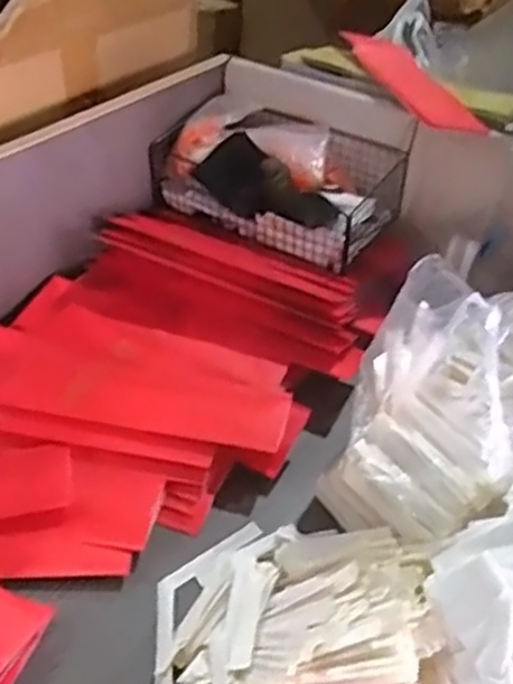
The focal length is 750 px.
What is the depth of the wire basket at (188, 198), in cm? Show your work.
Opposite edges: (155, 140), (394, 219)
Actual size ≈ 30.2 cm
Size in the image = sqrt((394 - 155)^2 + (219 - 140)^2) = 252 px
Depth = focal length * actual size / size in the image = 750 * 30.2 / 252 = 89.9 cm
